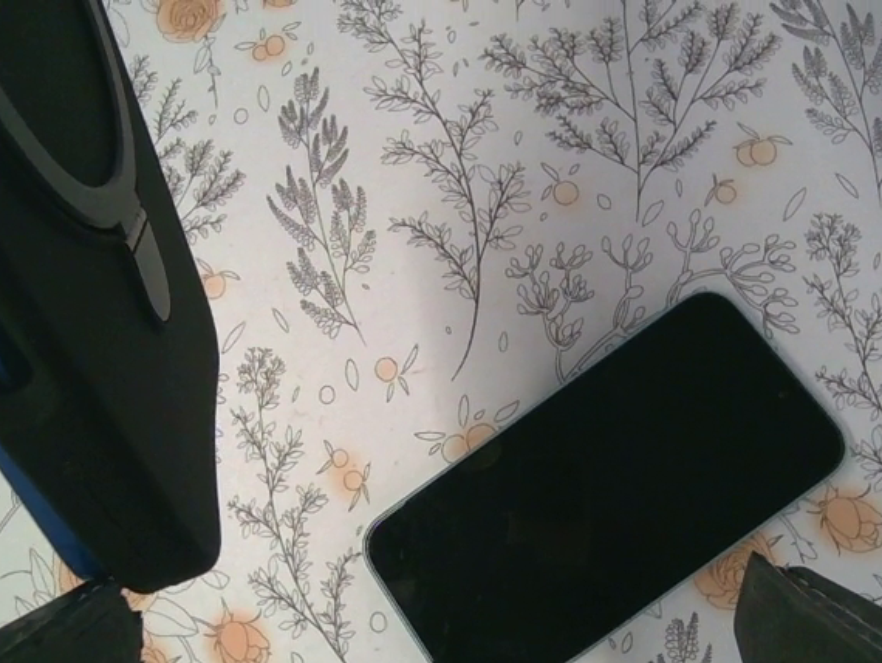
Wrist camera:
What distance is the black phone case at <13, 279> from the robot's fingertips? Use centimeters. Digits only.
6.9
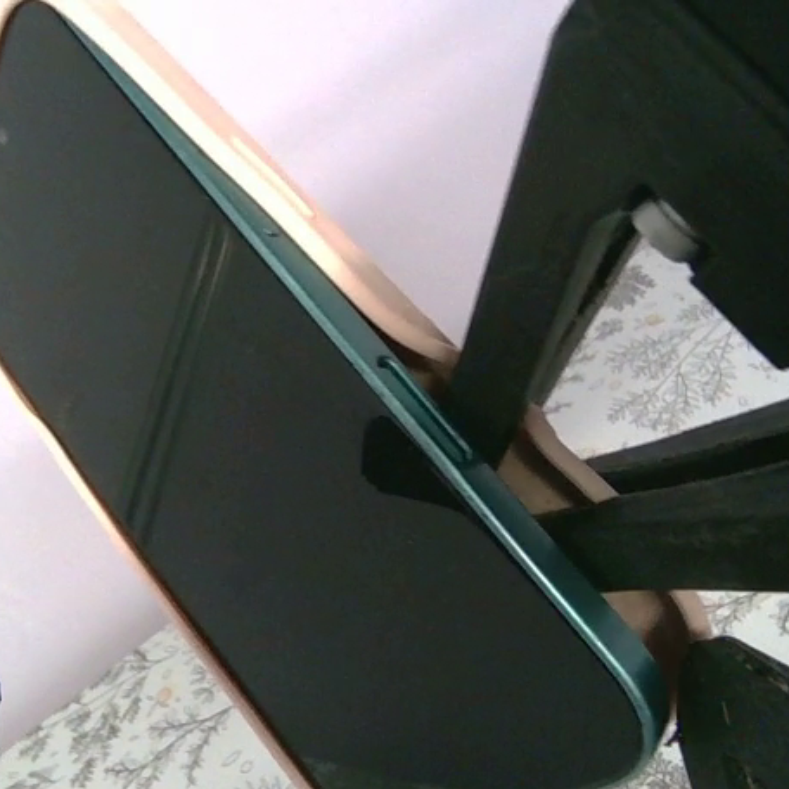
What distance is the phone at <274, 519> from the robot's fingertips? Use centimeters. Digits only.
3.1
